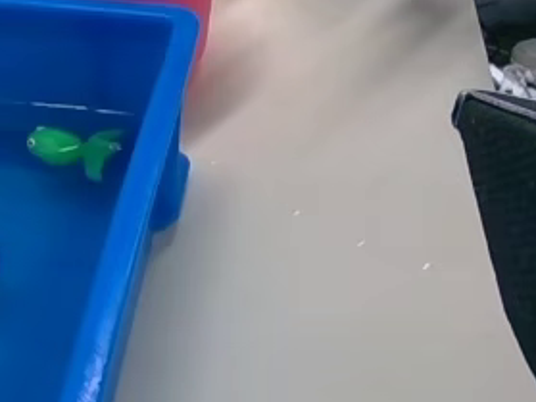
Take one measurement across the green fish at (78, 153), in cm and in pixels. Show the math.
Physical span ≈ 3.4 cm
Edge pixels: (33, 152), (111, 155)
Span in the image = sqrt((111 - 33)^2 + (155 - 152)^2) = 78 px
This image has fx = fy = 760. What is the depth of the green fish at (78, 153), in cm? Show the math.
Depth = focal length * physical span / span in the image = 760 * 3.4 / 78 = 33.1 cm
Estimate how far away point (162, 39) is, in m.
0.296
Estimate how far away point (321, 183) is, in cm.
33.5
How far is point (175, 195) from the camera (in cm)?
30.8
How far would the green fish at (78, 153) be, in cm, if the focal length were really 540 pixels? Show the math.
Depth = focal length * physical span / span in the image = 540 * 3.4 / 78 = 23.5 cm
